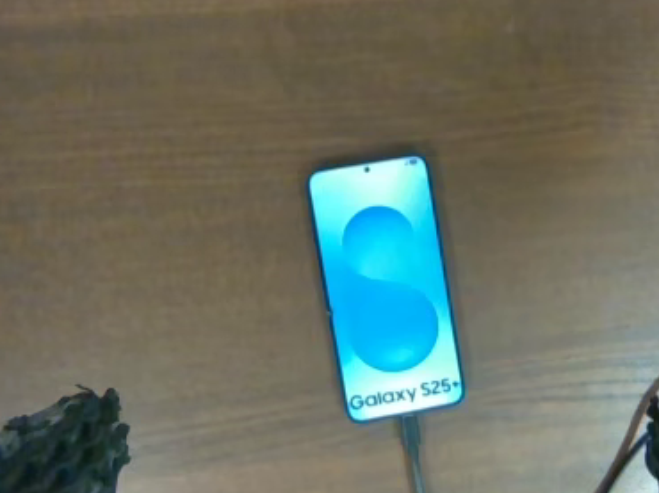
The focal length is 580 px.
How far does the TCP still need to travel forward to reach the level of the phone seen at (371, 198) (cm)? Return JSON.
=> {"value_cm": 25.3}
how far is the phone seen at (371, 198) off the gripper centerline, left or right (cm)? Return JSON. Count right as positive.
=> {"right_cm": -1.6}
